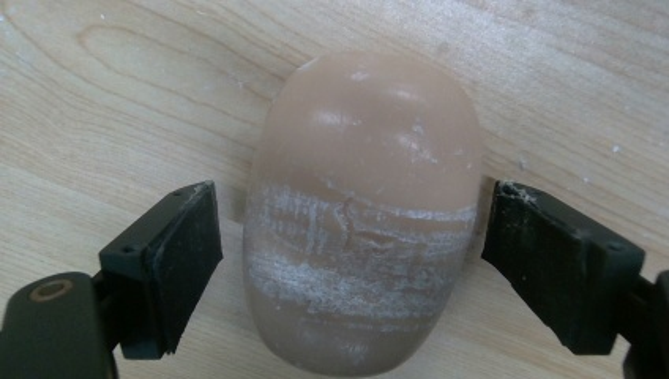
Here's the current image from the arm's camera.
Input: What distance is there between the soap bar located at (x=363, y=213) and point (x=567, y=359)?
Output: Around 10 cm.
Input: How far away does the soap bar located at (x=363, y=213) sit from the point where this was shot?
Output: Around 7 cm.
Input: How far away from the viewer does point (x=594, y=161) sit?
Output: Around 10 cm.
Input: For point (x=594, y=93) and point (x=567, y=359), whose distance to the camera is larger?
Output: Point (x=567, y=359).
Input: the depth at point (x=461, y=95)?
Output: Around 8 cm.
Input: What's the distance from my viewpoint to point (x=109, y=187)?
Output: Around 11 cm.
